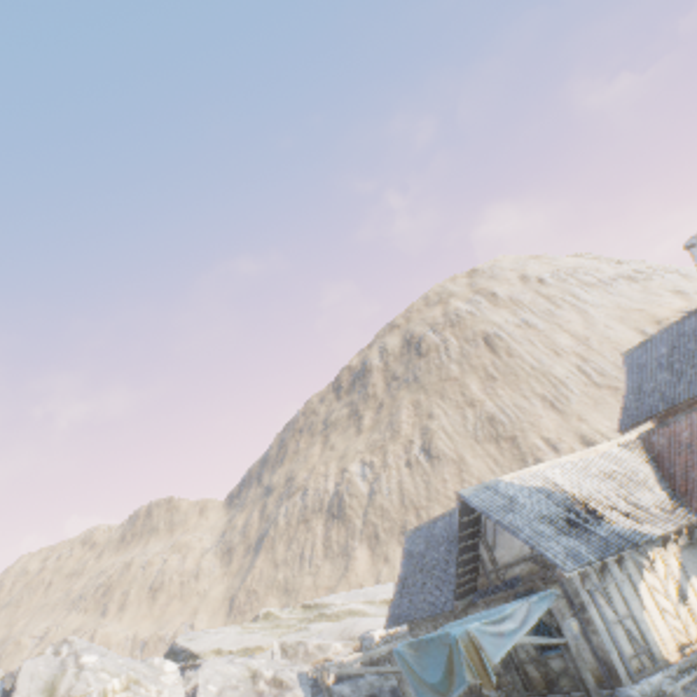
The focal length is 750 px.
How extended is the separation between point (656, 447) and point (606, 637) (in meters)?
7.80

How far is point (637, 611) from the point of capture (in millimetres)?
20130

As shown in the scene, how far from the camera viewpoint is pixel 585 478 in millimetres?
23570

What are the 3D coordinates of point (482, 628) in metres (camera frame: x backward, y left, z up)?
(-18.32, -3.18, -6.94)

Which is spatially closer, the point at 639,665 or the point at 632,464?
the point at 639,665

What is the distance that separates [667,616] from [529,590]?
3.45m

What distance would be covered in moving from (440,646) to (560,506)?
5.64 meters

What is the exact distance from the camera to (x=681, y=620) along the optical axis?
20608 mm

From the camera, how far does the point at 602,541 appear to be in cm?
2049

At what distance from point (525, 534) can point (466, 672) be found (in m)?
4.31

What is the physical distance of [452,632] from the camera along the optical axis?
18.3 metres

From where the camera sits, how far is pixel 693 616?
821 inches

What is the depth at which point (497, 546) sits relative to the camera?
22.2 m

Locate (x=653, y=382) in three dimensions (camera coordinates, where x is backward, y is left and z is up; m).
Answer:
(-30.12, -11.23, -1.53)

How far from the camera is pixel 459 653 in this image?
1786cm

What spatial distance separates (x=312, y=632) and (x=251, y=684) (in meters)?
10.4

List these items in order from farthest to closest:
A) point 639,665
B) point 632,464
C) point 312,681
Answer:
1. point 312,681
2. point 632,464
3. point 639,665

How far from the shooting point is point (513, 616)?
62.0ft

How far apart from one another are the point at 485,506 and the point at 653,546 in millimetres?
4590

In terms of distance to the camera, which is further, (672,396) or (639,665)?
(672,396)

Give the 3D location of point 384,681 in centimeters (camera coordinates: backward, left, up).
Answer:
(-2921, -133, -1346)

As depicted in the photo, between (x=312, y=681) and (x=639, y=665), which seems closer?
(x=639, y=665)

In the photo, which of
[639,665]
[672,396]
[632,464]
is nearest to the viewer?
[639,665]
